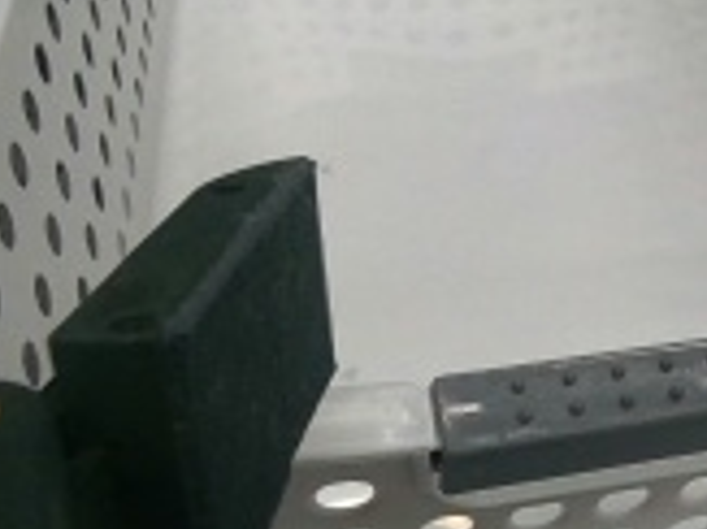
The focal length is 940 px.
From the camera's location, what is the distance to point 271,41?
32.0 centimetres

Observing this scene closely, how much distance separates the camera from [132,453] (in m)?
0.080

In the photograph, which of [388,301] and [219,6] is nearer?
[388,301]

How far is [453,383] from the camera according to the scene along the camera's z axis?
0.375 feet

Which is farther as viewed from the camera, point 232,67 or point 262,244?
point 232,67

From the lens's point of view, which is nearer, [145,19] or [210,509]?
[210,509]

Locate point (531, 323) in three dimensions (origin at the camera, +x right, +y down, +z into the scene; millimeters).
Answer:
(43, 14, 225)

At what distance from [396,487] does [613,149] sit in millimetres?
162

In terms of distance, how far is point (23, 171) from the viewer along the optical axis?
0.571ft

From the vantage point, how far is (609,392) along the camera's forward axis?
0.367ft

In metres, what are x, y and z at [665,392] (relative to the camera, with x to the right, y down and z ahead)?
(0.038, 0.016, 0.111)

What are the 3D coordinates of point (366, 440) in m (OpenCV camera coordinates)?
(0.002, 0.021, 0.113)

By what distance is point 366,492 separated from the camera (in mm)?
141

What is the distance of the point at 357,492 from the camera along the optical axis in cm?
14.0

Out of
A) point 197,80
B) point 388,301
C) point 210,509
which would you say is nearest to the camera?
point 210,509

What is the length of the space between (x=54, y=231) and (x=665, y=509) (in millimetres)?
119

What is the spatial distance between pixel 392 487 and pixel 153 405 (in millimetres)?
68

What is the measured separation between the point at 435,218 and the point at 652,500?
11.7 cm

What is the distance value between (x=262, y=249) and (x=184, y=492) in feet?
0.080

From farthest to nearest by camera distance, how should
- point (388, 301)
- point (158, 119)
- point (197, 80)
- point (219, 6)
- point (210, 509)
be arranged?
point (219, 6)
point (197, 80)
point (158, 119)
point (388, 301)
point (210, 509)

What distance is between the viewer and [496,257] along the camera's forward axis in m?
0.242

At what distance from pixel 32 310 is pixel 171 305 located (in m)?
0.094

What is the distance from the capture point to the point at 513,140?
0.276 meters
